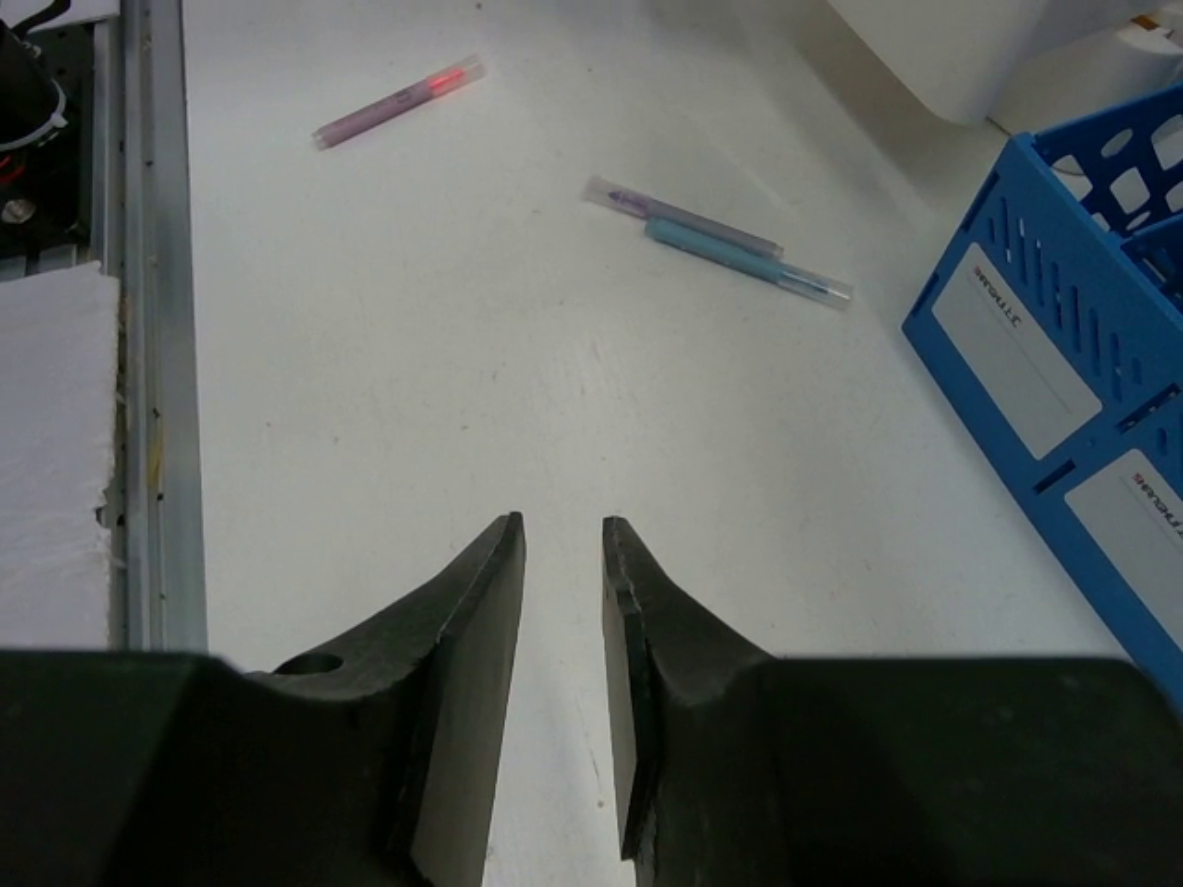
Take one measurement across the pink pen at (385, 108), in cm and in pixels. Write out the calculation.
Actual span ≈ 12.1 cm
Opposite edges: (314, 142), (480, 65)
Apparent span = sqrt((480 - 314)^2 + (142 - 65)^2) = 183 px
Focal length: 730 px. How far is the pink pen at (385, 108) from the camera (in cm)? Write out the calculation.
Distance from the camera = focal length * actual span / apparent span = 730 * 12.1 / 183 = 48.3 cm
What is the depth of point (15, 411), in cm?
37.9
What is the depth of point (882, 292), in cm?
39.1
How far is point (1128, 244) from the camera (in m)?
0.247
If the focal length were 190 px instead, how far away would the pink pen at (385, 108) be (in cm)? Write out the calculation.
Distance from the camera = focal length * actual span / apparent span = 190 * 12.1 / 183 = 12.6 cm
